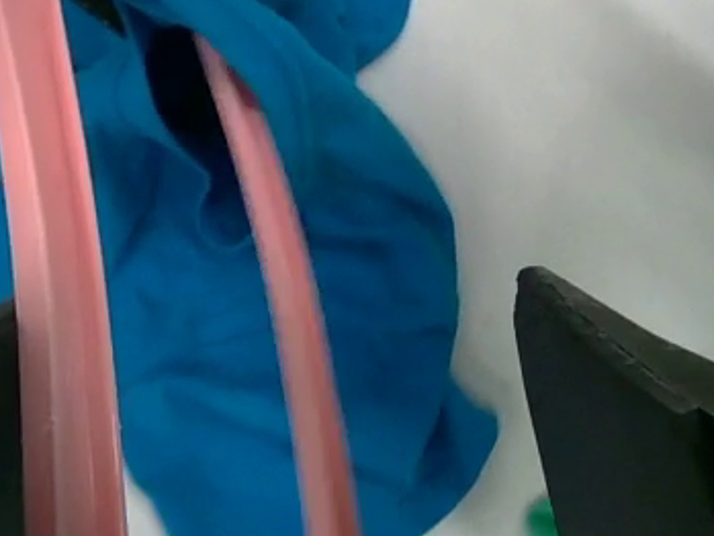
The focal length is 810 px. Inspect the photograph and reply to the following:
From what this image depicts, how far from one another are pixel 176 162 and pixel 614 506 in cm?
32.2

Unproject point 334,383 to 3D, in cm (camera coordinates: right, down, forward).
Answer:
(-1.1, 5.2, 37.8)

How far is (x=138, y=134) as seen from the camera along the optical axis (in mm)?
383

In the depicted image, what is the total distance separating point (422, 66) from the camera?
0.45 metres

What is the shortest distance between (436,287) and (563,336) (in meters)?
0.28

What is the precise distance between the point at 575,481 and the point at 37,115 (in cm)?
10.5

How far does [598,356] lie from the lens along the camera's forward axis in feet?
0.34

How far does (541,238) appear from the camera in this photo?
42.5 cm

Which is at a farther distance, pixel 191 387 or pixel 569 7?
pixel 569 7

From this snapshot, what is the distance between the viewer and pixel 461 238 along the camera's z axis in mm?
422

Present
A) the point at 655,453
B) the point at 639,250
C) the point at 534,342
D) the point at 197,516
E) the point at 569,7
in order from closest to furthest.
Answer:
the point at 655,453
the point at 534,342
the point at 197,516
the point at 639,250
the point at 569,7

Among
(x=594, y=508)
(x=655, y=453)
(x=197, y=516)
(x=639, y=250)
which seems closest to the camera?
(x=655, y=453)

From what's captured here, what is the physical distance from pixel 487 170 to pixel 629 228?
0.08 m

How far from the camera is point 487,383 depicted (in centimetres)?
39.9

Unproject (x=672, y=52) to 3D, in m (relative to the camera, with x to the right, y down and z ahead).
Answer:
(0.184, -0.126, 0.468)

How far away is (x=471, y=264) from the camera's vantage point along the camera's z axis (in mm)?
418

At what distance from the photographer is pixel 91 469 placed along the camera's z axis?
0.12 meters

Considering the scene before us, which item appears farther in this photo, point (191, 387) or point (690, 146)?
point (690, 146)

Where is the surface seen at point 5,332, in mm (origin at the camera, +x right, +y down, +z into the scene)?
(-50, 9, 114)

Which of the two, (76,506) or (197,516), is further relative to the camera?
(197,516)

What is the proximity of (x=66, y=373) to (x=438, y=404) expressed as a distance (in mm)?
268

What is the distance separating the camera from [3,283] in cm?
39.1

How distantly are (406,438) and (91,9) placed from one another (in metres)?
0.23
